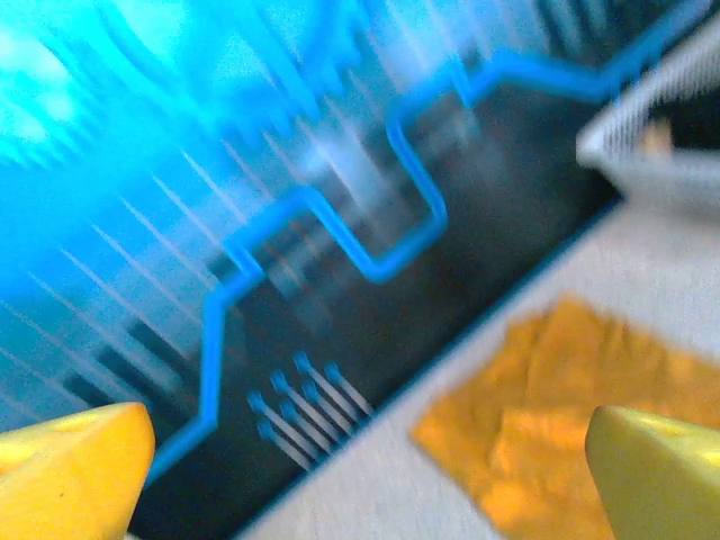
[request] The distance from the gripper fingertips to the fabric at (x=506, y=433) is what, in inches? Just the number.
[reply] 15.0
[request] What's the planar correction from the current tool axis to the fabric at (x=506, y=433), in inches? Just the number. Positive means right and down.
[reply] 5.4, 10.3
